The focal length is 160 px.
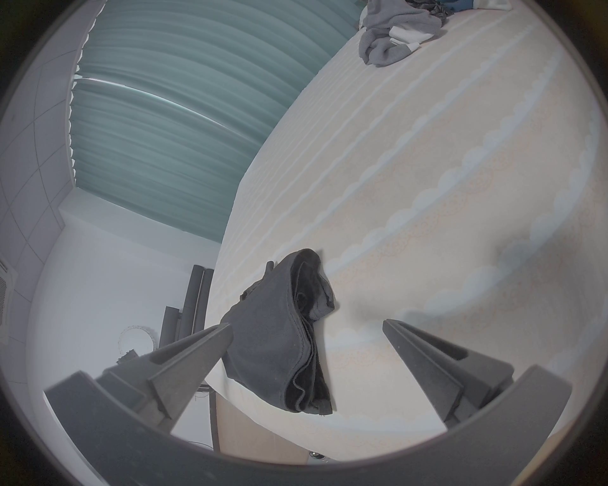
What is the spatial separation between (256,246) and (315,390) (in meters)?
0.34

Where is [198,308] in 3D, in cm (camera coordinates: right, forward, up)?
(-136.0, 180.6, -83.8)

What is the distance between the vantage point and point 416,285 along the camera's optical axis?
10.4 cm

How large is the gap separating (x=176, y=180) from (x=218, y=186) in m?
0.52

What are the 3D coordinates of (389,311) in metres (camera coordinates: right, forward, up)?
(0.067, 0.114, -0.053)

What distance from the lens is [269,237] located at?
35.4cm

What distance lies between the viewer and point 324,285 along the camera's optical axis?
0.17m

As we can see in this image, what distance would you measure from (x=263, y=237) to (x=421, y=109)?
0.37 meters

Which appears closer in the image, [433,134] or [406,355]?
[406,355]

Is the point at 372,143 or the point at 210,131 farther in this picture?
the point at 210,131

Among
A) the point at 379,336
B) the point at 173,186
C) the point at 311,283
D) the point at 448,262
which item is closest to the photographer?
the point at 448,262

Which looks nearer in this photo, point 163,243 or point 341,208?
point 341,208

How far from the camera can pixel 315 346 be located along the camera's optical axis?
0.15 meters

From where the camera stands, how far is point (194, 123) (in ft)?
3.64

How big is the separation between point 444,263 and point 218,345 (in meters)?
0.15

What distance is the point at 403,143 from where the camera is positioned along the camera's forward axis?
0.479ft

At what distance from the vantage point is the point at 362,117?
0.727 feet

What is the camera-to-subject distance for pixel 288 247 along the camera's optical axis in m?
0.27

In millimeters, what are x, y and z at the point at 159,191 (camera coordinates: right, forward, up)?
(-1772, 1563, 634)

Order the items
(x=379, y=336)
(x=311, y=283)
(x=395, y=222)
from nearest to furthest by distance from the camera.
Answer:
1. (x=379, y=336)
2. (x=395, y=222)
3. (x=311, y=283)

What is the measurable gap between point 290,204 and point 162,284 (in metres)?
2.57

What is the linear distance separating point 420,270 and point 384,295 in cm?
3.5

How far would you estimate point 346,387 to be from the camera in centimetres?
11.2
